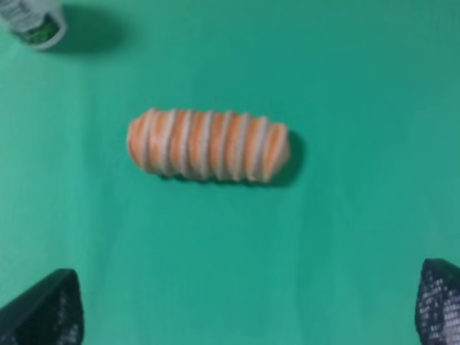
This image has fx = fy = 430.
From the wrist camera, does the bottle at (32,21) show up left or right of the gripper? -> For alignment with the bottle at (32,21), the direction of travel is left.
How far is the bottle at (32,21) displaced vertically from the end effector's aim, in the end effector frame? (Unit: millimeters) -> In the gripper's own frame, the bottle at (32,21)'s up/down displacement from the approach line is 50 mm up.
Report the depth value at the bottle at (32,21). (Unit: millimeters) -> From where the picture was taken, the bottle at (32,21) is about 428 mm away.
